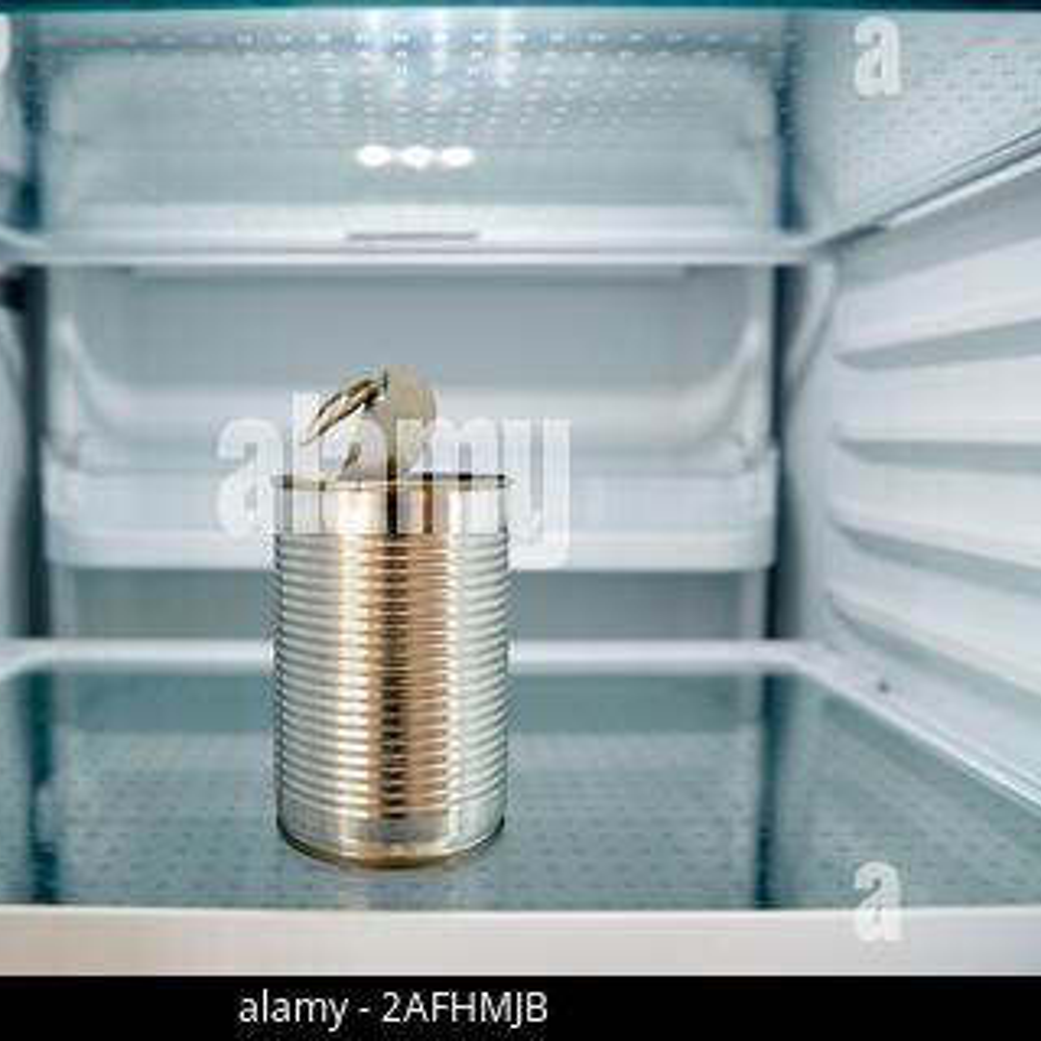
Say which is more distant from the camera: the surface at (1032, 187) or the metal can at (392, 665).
The surface at (1032, 187).
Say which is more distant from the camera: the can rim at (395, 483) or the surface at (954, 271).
The surface at (954, 271).
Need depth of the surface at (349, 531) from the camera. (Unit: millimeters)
444 mm.
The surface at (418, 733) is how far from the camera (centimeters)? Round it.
45 cm.
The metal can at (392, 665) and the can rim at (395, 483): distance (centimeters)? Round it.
6 cm.
